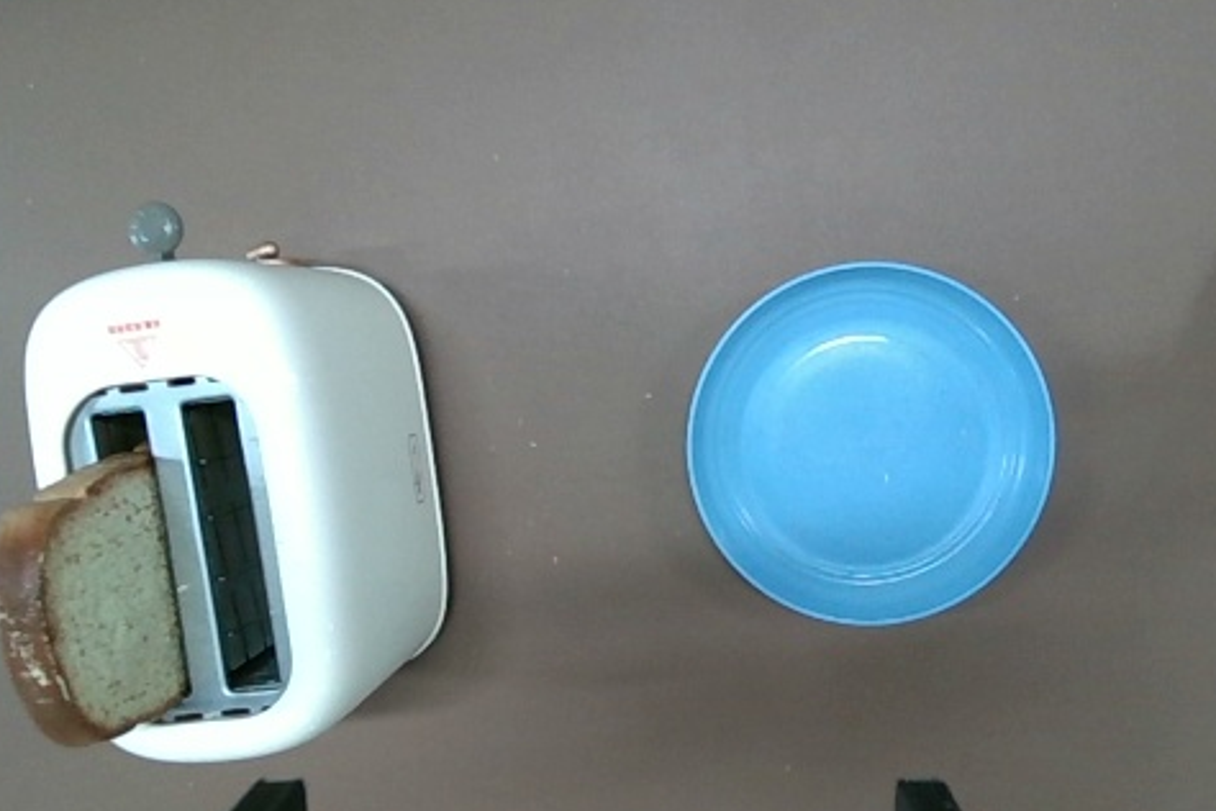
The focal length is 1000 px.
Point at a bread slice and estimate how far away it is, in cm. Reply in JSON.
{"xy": [80, 555], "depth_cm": 37.6}
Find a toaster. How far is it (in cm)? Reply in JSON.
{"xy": [262, 373], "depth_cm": 41.8}
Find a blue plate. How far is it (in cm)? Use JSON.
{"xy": [873, 406], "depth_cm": 55.1}
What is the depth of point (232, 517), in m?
0.456
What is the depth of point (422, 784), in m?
0.598
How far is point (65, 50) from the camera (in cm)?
57.1
